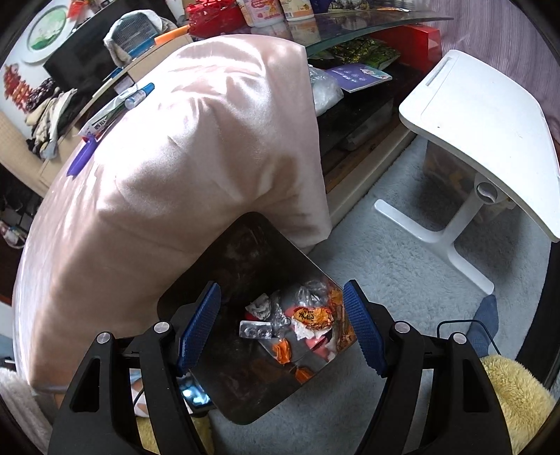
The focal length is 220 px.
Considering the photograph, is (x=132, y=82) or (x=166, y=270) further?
(x=132, y=82)

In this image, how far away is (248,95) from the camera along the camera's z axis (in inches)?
5.37

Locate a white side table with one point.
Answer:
(484,115)

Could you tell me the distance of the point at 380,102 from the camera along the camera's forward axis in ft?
1.080

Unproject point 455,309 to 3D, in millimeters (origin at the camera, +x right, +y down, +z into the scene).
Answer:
(361, 167, 310)

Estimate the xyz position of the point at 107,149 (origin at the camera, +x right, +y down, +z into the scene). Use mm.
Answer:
(-195, -89, 175)

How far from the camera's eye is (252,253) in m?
0.374

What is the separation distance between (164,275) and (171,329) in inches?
6.11

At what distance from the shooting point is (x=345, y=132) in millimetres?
316

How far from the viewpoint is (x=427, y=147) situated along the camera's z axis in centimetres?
39.8

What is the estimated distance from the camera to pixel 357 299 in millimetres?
94

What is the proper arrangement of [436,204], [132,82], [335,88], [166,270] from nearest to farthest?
1. [166,270]
2. [335,88]
3. [436,204]
4. [132,82]

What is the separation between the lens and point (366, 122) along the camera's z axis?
409 millimetres

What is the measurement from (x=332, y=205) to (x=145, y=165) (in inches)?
14.97

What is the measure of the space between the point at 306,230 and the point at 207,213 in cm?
16.2

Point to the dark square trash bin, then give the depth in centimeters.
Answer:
(245, 266), 38.8 centimeters

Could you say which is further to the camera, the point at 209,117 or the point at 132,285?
the point at 132,285

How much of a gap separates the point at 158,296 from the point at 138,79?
1.524 metres

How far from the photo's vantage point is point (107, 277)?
0.142 m
